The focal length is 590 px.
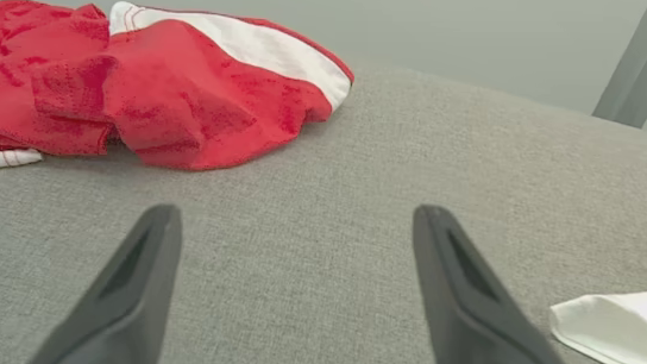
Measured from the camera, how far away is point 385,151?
36.9cm

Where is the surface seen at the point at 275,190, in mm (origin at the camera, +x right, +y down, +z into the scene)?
(-26, 5, 312)

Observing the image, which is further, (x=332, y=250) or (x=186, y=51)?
(x=186, y=51)

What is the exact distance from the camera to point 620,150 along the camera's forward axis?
1.495ft

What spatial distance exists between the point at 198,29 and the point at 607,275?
0.27 meters

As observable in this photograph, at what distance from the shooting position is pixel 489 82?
32.73 inches

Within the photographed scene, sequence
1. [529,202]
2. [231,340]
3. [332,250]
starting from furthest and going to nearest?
[529,202]
[332,250]
[231,340]

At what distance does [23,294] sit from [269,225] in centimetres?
11.6

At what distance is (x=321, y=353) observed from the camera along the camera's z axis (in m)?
0.24

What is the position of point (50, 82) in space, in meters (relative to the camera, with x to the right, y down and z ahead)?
(-0.131, -0.048, 0.270)

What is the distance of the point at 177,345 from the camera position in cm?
22.4

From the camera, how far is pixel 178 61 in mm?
304

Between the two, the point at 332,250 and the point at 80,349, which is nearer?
the point at 80,349

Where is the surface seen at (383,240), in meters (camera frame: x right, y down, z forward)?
(0.030, 0.030, 0.296)

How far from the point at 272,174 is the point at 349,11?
0.53 meters

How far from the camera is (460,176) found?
0.36 meters

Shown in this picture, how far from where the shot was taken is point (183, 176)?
306 mm

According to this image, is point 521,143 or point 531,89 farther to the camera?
point 531,89

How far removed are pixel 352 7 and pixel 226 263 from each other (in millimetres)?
610

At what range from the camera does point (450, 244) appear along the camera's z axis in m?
0.09

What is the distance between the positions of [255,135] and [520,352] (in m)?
0.27

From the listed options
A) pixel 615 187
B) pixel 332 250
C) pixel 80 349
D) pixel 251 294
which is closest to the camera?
pixel 80 349
